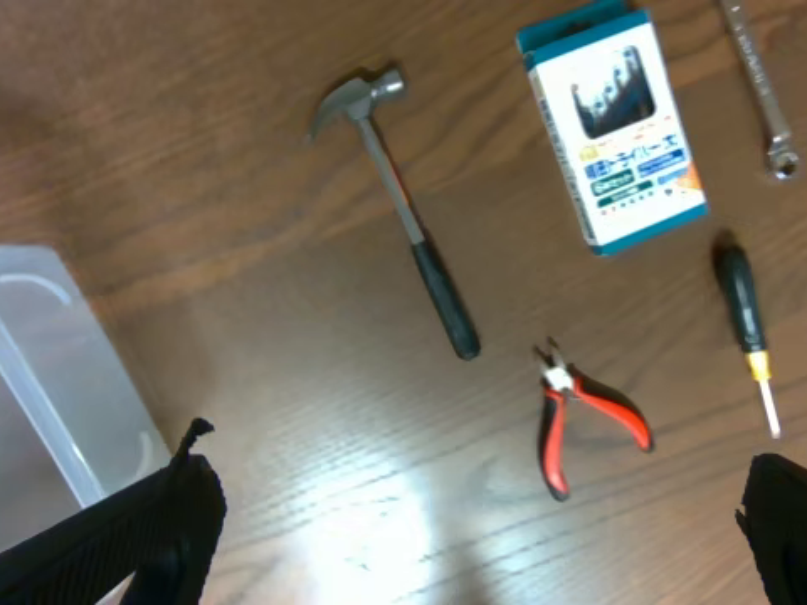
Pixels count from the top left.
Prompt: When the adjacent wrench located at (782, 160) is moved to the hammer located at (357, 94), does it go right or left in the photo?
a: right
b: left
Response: b

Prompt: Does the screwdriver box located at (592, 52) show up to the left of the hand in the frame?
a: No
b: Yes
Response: a

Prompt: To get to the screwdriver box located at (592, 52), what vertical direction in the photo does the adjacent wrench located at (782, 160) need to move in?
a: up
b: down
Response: a

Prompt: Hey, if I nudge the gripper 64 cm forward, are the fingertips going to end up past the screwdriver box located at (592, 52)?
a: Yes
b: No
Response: a

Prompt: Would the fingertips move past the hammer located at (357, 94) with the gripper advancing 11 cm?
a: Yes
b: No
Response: b

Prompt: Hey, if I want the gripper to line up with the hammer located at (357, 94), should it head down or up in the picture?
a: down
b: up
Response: b

